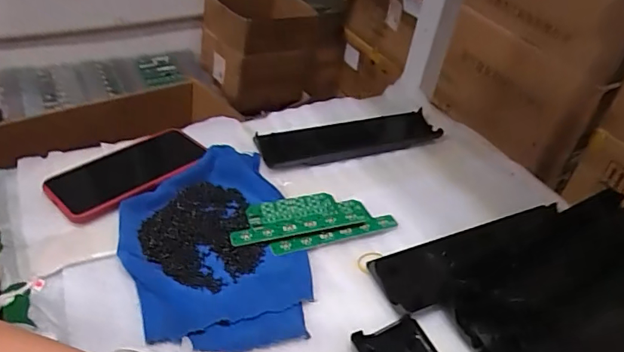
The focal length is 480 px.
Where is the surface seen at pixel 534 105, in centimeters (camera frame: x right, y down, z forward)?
(61.7, -19.5, 133.2)

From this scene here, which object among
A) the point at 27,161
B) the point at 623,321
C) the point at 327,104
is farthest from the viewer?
the point at 327,104

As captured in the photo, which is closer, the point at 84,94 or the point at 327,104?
the point at 327,104

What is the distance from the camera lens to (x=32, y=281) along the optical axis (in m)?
0.415

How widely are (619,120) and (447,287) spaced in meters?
0.738

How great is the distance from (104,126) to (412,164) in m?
0.713

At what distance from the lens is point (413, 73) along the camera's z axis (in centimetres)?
70.4

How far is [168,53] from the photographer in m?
1.694

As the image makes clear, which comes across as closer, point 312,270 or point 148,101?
point 312,270

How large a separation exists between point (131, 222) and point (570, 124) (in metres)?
1.196

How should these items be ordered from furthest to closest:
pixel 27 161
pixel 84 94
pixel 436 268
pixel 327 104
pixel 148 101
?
pixel 84 94
pixel 148 101
pixel 327 104
pixel 27 161
pixel 436 268

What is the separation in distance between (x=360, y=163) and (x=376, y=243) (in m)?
0.136

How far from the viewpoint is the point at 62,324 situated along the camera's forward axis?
387mm

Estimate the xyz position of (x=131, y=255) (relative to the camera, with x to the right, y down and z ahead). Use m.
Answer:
(-0.163, 0.072, 0.435)

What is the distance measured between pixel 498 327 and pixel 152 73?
1532 millimetres

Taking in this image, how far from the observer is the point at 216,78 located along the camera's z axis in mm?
1767

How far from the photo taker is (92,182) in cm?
105.0

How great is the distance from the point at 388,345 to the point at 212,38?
1454 mm

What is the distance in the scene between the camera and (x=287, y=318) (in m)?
0.414

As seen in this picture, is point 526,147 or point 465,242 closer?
point 465,242

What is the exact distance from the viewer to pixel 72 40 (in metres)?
1.570

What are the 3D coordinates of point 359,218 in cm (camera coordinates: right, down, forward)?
(5.0, 4.5, 50.4)

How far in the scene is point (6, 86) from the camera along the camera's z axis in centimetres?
145.6
